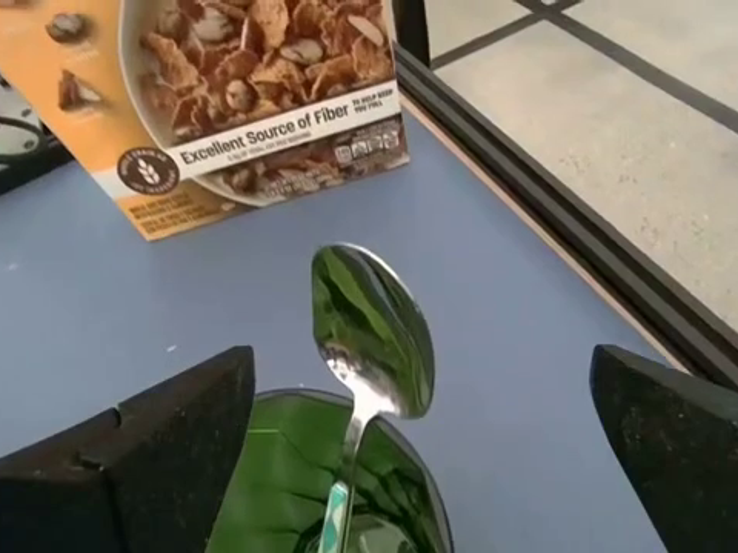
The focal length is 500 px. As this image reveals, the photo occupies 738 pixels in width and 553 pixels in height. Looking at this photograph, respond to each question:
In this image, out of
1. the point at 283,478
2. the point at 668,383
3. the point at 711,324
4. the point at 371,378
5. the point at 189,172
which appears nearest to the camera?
the point at 668,383

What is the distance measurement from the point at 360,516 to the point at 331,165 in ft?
0.781

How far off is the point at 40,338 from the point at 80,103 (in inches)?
6.12

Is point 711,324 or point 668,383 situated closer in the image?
point 668,383

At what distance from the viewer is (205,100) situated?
0.283 m

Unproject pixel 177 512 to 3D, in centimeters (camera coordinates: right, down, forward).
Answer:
(-2.9, 3.6, 7.4)

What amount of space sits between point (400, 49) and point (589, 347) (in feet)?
0.933

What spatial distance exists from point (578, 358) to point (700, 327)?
58 millimetres

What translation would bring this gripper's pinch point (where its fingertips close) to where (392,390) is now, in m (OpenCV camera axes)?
(-0.005, 0.008, 0.006)

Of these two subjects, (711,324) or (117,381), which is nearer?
(711,324)

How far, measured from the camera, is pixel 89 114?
27.5cm

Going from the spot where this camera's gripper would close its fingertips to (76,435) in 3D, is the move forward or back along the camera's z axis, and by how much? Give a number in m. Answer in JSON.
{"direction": "back", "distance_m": 0.045}

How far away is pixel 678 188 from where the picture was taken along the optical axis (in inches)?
52.56

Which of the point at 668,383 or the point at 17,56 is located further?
the point at 17,56

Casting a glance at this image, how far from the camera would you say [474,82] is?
1.756 metres

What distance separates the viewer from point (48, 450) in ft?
0.197

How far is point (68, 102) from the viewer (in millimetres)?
267

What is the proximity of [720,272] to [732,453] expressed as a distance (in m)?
1.360

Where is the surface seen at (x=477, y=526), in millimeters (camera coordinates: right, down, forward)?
(47, 108, 212)

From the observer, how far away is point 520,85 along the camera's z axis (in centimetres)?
170.3

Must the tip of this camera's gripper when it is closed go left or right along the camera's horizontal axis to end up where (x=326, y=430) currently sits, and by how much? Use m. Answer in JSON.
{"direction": "left", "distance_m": 0.023}

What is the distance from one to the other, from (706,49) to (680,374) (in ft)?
6.686

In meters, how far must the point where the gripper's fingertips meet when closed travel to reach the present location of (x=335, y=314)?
0.021

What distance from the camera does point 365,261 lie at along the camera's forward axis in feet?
0.324

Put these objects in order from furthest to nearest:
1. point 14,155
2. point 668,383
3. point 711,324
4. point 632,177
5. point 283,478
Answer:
point 632,177 > point 14,155 > point 711,324 > point 283,478 > point 668,383

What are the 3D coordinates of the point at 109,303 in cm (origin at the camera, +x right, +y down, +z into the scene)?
(-17.2, 1.8, 32.6)

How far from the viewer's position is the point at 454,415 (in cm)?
24.1
